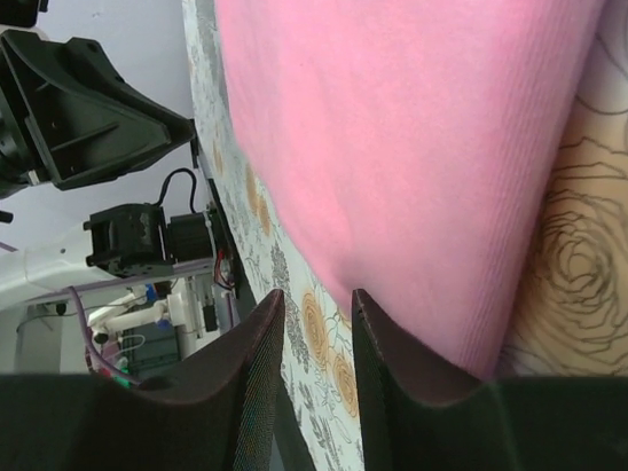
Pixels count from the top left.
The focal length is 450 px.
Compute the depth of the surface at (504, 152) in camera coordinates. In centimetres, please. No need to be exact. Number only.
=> 7
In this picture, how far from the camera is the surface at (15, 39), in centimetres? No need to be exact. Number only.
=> 28
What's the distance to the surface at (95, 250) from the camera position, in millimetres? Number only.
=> 514
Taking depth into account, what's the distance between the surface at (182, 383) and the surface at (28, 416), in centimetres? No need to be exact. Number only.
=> 4
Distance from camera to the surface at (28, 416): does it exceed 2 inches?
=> no
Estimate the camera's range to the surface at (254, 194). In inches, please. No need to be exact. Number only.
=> 13
